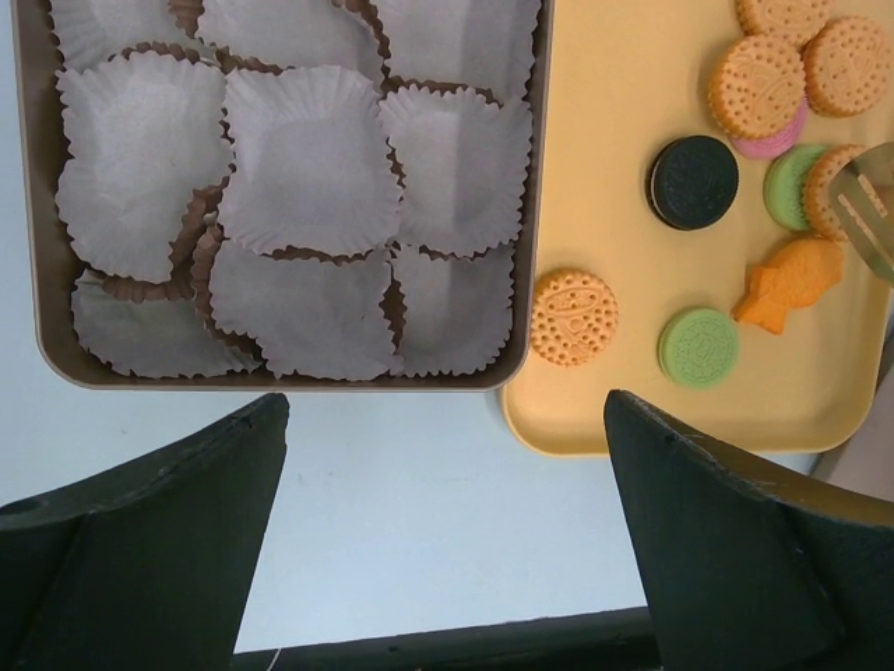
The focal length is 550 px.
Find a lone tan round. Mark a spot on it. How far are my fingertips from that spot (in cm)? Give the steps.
Where the fingertips would meet: pixel (445, 404), depth ≈ 14.9 cm
Lone tan round: pixel (574, 316), depth ≈ 27.2 cm
Forward = object depth − fingertip depth = 27.2 − 14.9 = 12.3 cm
Right of the fingertips ≈ 6.3 cm
Down from the fingertips ≈ -2.9 cm
Distance = √(forward² + right² + down²) = √(12.3² + 6.3² + (-2.9)²) = 14.1 cm
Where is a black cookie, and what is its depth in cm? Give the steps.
Location: (692, 182)
Edge pixels: (692, 136), (692, 229)
Span in the image = 229 − 136 = 93 px
Real span ≈ 4.5 cm
Depth = focal length × real span ÷ span in the image = 550 × 4.5 ÷ 93 = 26.6 cm
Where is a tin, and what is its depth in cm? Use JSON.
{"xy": [42, 336], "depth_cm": 19.2}
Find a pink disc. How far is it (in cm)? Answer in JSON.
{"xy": [777, 139], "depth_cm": 27.8}
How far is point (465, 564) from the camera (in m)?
0.301
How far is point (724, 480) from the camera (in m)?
0.086
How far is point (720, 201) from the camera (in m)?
0.274
